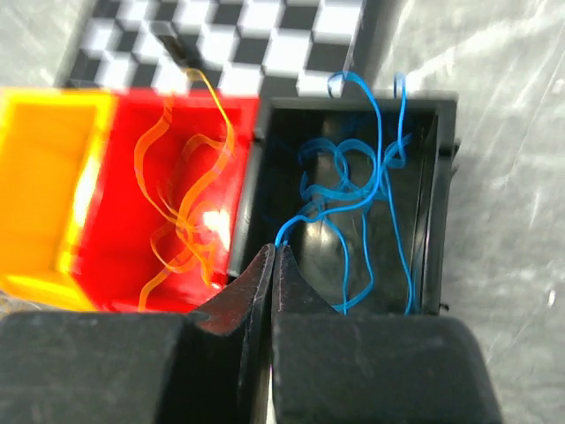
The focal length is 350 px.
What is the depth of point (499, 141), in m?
0.257
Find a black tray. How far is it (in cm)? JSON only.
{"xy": [291, 121], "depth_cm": 24.3}
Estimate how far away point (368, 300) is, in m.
0.256
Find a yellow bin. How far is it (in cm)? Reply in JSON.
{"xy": [54, 132], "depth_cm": 33.4}
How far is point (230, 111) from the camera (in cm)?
23.8
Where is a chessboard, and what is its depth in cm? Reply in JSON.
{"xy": [263, 48], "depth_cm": 30.4}
